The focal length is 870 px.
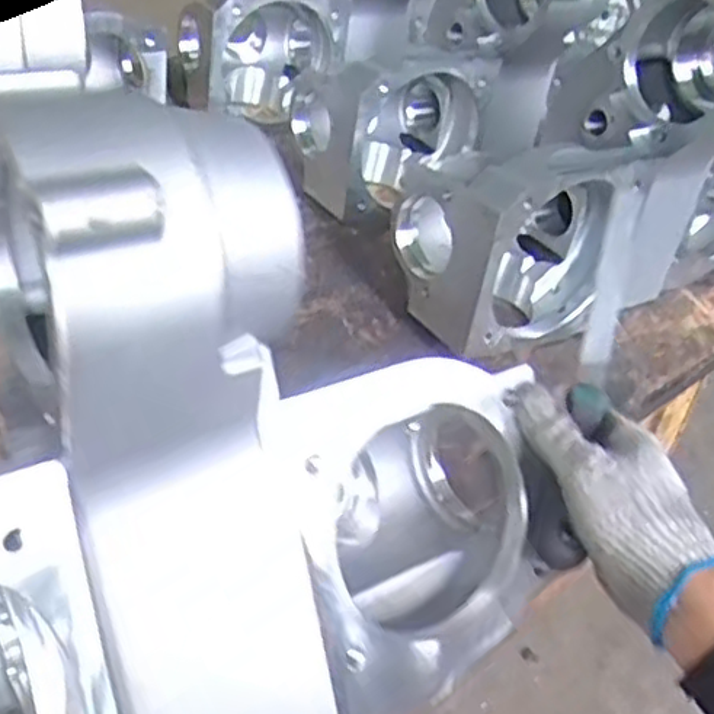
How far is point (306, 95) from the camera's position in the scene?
3.216ft

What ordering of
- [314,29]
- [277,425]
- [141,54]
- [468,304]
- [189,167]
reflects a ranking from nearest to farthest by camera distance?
[189,167], [277,425], [468,304], [141,54], [314,29]

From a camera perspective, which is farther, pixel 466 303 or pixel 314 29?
pixel 314 29

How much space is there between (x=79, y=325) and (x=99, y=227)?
3.6cm

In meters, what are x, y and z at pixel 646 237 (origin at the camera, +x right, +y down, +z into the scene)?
(0.284, -0.117, 0.861)

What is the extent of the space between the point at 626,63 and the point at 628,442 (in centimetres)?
45.9

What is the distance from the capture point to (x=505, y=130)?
1023 mm

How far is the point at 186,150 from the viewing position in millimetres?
332

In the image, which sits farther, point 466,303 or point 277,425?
point 466,303

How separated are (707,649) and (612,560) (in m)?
0.057

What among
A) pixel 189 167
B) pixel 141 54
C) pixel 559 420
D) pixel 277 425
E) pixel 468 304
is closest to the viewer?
pixel 189 167

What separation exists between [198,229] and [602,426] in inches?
11.04

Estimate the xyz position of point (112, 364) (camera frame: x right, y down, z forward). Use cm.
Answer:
(-9.2, 0.3, 32.3)

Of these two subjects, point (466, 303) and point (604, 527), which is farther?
point (466, 303)

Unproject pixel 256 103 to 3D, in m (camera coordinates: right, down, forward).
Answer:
(-0.141, -0.355, 1.204)

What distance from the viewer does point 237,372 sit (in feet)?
1.185

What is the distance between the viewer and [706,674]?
42.6cm

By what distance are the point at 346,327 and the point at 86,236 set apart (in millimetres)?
554

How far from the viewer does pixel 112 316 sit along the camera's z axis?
312 mm

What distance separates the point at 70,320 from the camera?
300mm

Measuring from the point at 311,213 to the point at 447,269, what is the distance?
267 mm

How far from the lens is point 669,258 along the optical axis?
2.983ft

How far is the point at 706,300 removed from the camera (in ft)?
3.144
